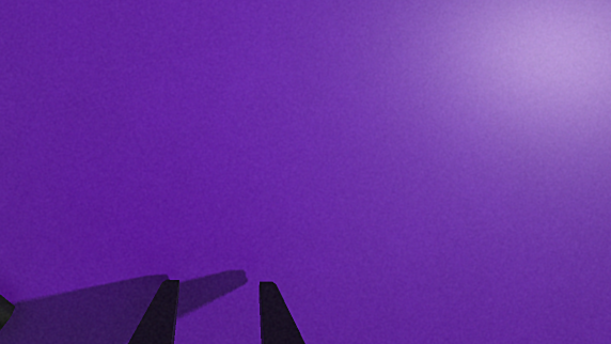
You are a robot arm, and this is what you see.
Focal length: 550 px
- Depth reading at the surface at (490, 76)? (Unit: cm)
- about 16.0 cm
- I need to line up with the surface at (490, 76). How far sideways? (Unit: cm)
- right by 7.9 cm
- Up or down, and how much, to bring the fingers in line with the surface at (490, 76) in the wrist camera picture? (Unit: cm)
- up by 4.7 cm
